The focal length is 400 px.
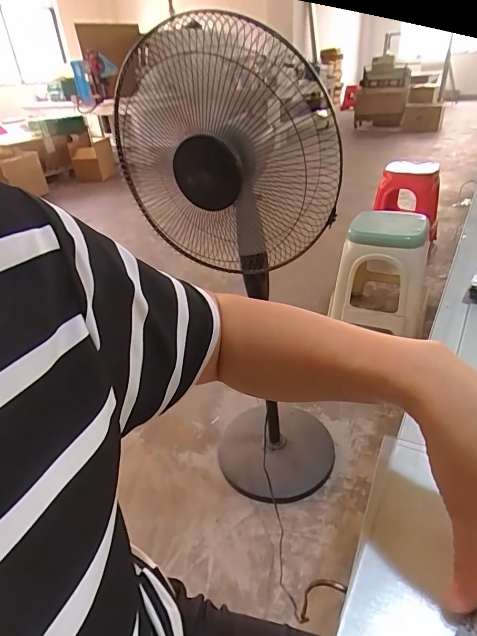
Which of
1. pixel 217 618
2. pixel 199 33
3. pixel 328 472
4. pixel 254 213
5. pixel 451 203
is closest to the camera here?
pixel 217 618

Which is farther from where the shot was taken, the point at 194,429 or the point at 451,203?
the point at 451,203

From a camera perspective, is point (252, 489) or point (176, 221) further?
point (252, 489)

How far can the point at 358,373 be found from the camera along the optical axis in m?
0.26

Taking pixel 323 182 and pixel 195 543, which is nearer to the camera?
pixel 323 182

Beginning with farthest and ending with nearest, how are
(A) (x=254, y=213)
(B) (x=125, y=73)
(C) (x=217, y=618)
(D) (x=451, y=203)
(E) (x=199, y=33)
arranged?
(D) (x=451, y=203), (A) (x=254, y=213), (B) (x=125, y=73), (E) (x=199, y=33), (C) (x=217, y=618)

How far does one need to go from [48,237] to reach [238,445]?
1125 mm

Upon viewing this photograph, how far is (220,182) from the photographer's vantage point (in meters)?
0.66

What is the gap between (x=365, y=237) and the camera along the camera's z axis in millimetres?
1446

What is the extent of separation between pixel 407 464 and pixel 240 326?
0.17 meters

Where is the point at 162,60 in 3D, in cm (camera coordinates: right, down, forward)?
(-12.5, -41.9, 64.9)

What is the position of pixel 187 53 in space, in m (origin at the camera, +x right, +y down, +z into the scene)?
(-0.080, -0.413, 0.622)

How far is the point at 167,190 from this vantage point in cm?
73.6

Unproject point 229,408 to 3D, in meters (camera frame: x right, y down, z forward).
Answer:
(-0.033, 0.321, 1.410)

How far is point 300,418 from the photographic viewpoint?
1334 mm

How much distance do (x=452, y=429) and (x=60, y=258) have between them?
22.8cm

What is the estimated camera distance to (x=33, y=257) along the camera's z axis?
7.36 inches

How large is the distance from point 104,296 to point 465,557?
0.25 meters

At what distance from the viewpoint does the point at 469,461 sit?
0.21 meters

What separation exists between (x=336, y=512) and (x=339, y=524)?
0.096 feet

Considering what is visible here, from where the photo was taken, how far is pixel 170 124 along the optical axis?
2.220 feet

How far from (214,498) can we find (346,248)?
1009mm

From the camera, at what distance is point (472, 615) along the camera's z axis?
0.703ft
